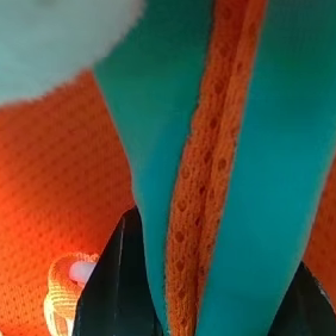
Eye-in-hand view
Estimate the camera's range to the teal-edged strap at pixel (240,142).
It's 71 millimeters away.
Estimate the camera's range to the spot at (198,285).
It's 82 millimeters away.
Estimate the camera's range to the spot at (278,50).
It's 65 millimeters away.
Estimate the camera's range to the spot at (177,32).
It's 67 millimeters away.
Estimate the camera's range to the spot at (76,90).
It's 109 millimeters away.
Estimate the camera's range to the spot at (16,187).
It's 125 millimeters away.
